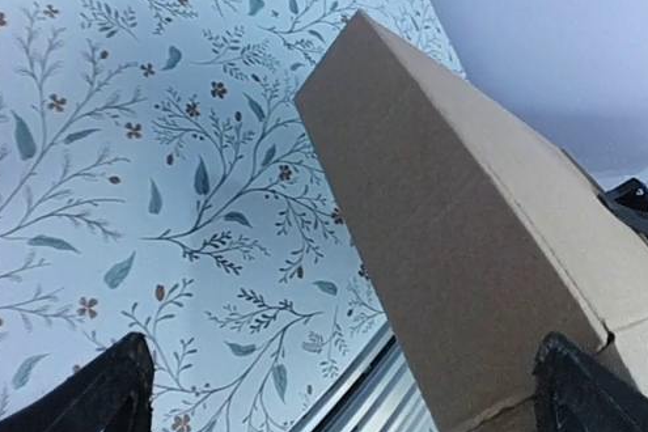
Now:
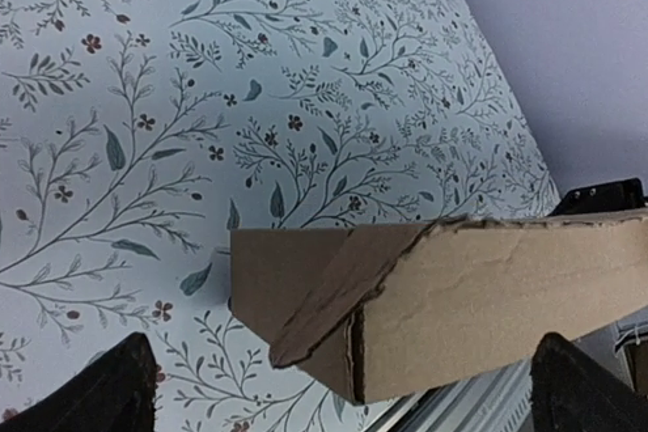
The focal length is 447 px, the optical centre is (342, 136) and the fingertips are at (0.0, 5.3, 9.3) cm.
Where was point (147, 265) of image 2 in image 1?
[67, 260]
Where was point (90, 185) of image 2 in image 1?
[1, 179]
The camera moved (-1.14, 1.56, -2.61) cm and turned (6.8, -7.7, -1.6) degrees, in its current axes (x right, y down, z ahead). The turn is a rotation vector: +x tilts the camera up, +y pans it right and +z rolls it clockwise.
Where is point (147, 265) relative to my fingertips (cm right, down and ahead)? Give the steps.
Same point in image 1: (67, 260)
Lens distortion: too large to triangulate
Estimated depth ≈ 27.8 cm
Right of the camera ≈ -13.4 cm
Down from the camera ≈ 8.9 cm
Offset = (right, down, depth) - fingertips = (-13.4, 8.9, 27.8) - (0.0, 5.3, 9.3) = (-13.4, 3.6, 18.5) cm
Between the fingers? no
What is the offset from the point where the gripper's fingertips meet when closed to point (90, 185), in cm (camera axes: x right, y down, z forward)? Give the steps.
Same point in image 1: (1, 179)
Lens distortion: large, but it has little effect on this depth
Corrected for the turn = (1, 179) rotated by (-6.8, 7.7, 1.6) degrees = (81, 219)
Parallax in y = 219 - 185 = 34 px
Pixels from centre = 219 - 136 = 83 px
Depth = (focal length · move down - pixels from centre · move ahead) / parallax = (447 · 1.56 - 83 · (-2.61)) / 34 = (697.32 - (-216.63)) / 34 = 913.95 / 34 = 26.9 cm
Right of the camera ≈ -17.1 cm
Down from the camera ≈ 3.3 cm
Offset = (right, down, depth) - fingertips = (-17.1, 3.3, 26.9) - (0.0, 5.3, 9.3) = (-17.1, -2.0, 17.6) cm
Between the fingers? no
